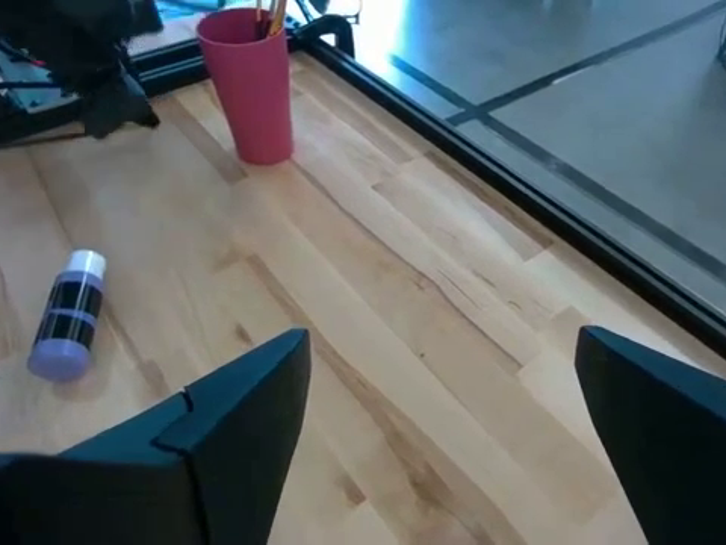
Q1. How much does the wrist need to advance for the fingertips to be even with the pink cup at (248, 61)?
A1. 35.5 cm.

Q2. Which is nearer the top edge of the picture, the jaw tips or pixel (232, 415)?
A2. The jaw tips.

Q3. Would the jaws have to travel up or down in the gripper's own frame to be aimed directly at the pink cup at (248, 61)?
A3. Up.

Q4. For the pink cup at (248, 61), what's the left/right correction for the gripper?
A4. Left 14.7 cm.

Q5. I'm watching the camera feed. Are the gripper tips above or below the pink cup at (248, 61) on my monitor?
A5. Below.

